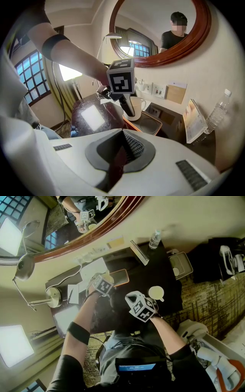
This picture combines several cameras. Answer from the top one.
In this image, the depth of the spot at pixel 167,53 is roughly 19.6 centimeters.
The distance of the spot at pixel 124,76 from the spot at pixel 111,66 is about 4.8 centimeters.
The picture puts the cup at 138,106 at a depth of 22.3 centimeters.
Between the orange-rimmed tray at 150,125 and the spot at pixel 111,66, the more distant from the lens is the orange-rimmed tray at 150,125.
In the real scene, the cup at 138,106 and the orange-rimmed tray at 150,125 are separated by 10.3 centimeters, point to point.
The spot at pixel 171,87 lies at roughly 27.0 centimeters from the camera.
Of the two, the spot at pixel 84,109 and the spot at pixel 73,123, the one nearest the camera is the spot at pixel 73,123.
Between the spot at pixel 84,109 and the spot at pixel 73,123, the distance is 14.2 centimeters.
